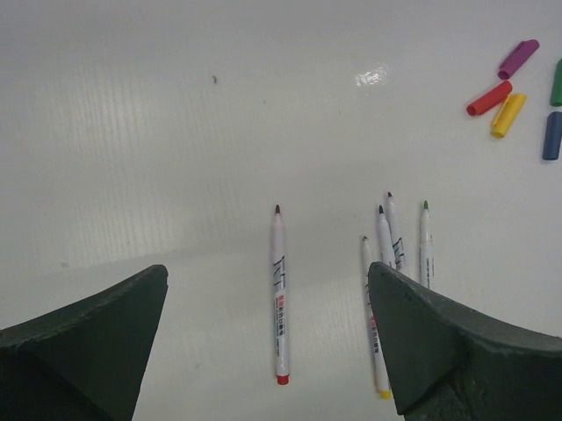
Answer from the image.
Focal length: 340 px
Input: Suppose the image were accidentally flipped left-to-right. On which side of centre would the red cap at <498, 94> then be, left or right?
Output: Left.
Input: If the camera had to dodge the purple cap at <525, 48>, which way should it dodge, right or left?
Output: Left.
